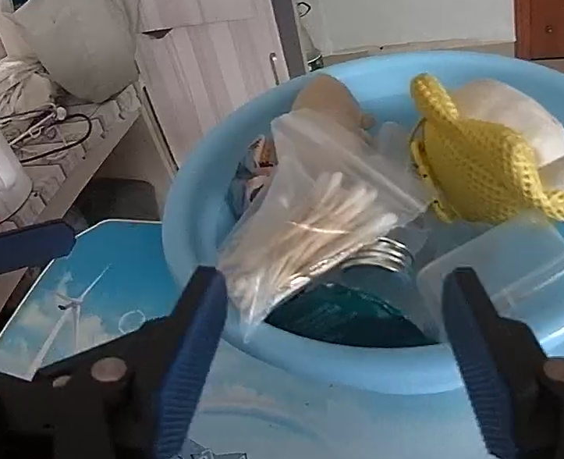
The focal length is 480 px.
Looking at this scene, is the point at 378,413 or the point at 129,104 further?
the point at 129,104

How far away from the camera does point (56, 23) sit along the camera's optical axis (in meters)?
0.80

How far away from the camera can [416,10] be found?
1.45 meters

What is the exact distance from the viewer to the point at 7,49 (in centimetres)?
106.0

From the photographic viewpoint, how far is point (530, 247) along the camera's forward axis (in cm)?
15.9

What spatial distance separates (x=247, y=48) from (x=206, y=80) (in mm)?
126

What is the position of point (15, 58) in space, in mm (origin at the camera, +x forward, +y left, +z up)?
(982, 660, 380)

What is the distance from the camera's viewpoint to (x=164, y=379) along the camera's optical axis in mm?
84

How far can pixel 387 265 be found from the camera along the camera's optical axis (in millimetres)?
194

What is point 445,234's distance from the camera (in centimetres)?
20.0

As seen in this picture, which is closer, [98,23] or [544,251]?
[544,251]

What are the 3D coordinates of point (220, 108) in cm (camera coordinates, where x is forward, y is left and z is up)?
(114.1, 15.4, 29.3)

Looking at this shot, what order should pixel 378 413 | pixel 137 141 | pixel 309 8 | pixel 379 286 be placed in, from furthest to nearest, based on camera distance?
pixel 309 8 → pixel 137 141 → pixel 378 413 → pixel 379 286

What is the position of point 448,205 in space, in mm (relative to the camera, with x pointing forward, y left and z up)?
(207, -75, 10)

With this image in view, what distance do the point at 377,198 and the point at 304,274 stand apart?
0.156 ft

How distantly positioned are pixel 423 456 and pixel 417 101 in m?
0.17

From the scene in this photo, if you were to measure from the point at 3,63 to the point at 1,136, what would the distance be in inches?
18.07

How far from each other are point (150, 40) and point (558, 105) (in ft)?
3.02

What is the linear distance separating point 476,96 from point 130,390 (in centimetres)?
17.5

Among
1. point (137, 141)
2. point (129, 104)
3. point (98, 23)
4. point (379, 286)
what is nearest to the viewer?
point (379, 286)

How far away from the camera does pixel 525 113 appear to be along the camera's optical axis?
0.579 ft

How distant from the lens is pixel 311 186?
20.3 cm

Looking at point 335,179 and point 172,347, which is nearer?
point 172,347
